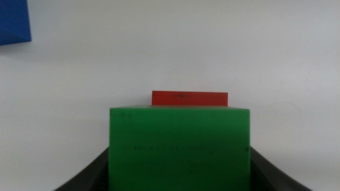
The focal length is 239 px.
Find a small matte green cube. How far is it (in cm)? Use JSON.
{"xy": [180, 146], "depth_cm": 8.3}
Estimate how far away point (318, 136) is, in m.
0.193
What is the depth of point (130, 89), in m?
0.195
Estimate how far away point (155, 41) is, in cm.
19.8
